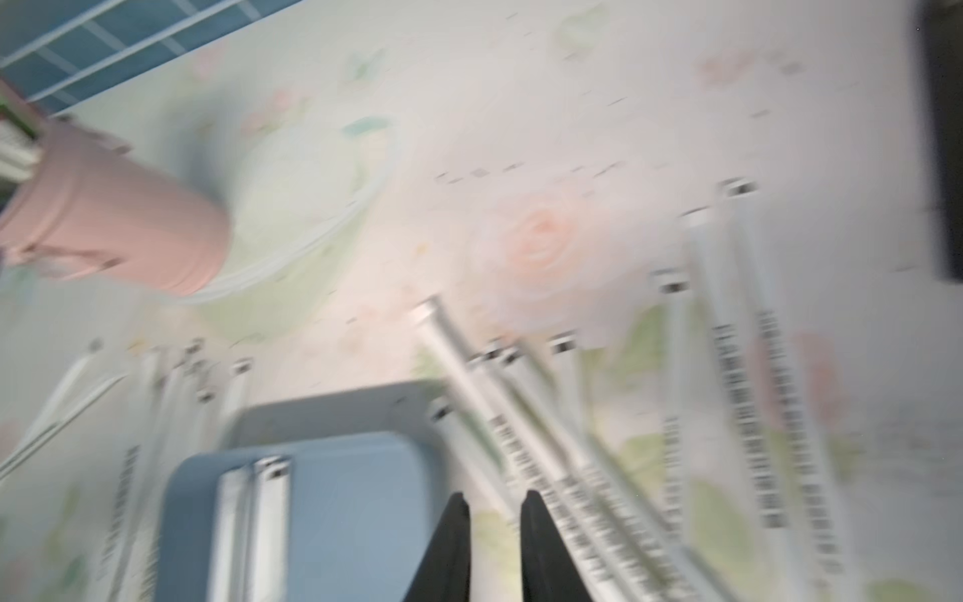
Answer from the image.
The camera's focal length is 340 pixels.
the pink cup at (98, 214) along-axis offset from the fingertips	6.9 inches
planar gripper move to the pink cup at (98, 214)	left: 10.7 inches / up: 1.6 inches
